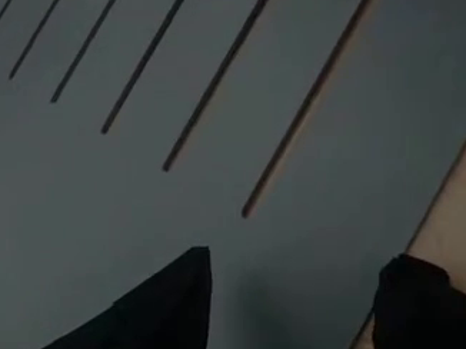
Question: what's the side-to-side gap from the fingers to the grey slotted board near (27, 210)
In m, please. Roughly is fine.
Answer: left by 0.09 metres

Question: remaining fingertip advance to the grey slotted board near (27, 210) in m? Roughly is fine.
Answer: 0.05 metres

